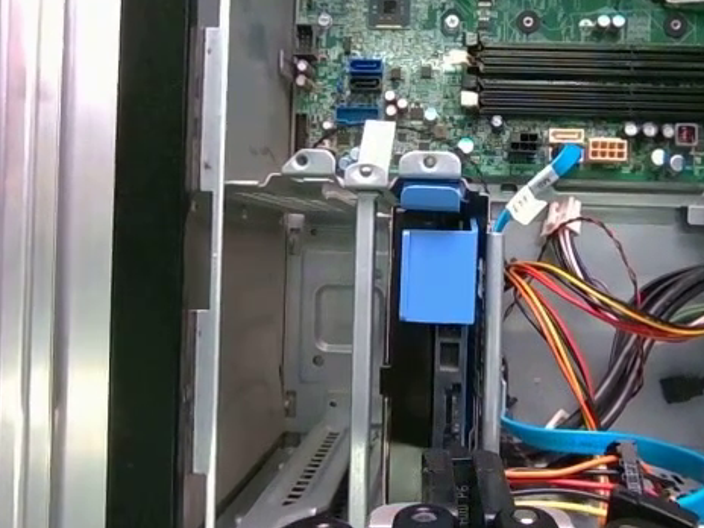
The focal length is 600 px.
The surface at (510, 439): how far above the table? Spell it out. Ten centimetres
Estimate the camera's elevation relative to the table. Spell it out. Thirty-two centimetres
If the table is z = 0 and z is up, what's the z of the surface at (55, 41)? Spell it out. Zero centimetres
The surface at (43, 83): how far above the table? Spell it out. Zero centimetres
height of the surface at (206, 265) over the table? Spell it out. Seventeen centimetres
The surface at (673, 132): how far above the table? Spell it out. Two centimetres
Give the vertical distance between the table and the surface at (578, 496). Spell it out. Sixteen centimetres
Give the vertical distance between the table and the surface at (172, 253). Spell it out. Seventeen centimetres
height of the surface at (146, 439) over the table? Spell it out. Seventeen centimetres
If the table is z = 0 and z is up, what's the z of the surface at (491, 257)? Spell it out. Fourteen centimetres
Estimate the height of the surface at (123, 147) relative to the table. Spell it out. Seventeen centimetres
